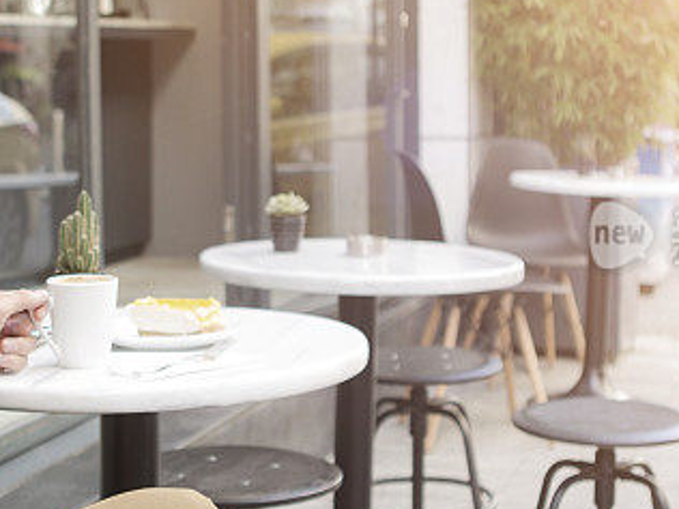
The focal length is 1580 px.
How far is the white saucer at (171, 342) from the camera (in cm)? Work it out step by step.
Opposite edges: (114, 327), (228, 340)
Physical size ≈ 17.2 cm
Size in the image = √((228 − 114)² + (340 − 327)²) = 115 px
Distance from the camera = focal length × physical size / size in the image = 1580 × 17.2 / 115 = 236.3 cm
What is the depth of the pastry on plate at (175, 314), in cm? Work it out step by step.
Opposite edges: (128, 316), (222, 316)
Physical size ≈ 14.5 cm
Size in the image = 222 − 128 = 94 px
Distance from the camera = focal length × physical size / size in the image = 1580 × 14.5 / 94 = 243.7 cm
